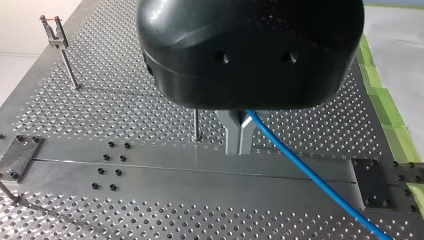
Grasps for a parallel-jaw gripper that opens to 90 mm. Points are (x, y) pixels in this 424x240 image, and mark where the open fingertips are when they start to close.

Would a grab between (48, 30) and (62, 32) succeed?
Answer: No

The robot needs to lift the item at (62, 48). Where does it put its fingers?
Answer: [[37, 28], [73, 34]]

